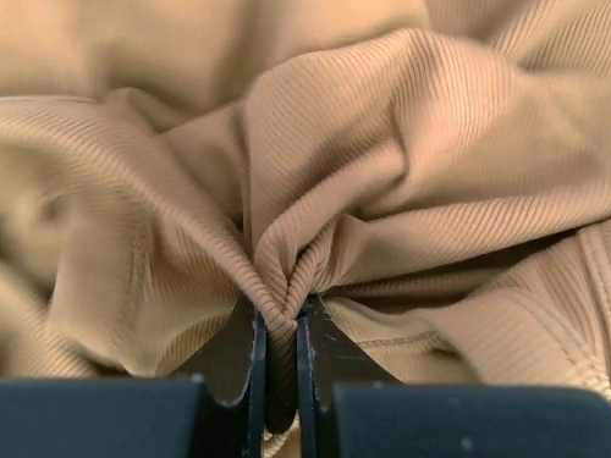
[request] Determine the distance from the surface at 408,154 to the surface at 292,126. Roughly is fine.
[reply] The surface at 408,154 and the surface at 292,126 are 33 millimetres apart.
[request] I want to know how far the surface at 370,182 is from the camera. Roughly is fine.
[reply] The depth at the surface at 370,182 is 132 millimetres.
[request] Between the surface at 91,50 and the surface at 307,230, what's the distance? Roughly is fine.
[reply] Taking depth into account, the surface at 91,50 and the surface at 307,230 are 87 millimetres apart.
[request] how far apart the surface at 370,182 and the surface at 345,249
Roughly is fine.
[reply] The distance separating the surface at 370,182 and the surface at 345,249 is roughly 20 millimetres.
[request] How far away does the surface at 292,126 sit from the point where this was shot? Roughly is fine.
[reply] The estimated depth of the surface at 292,126 from the camera is 130 millimetres.
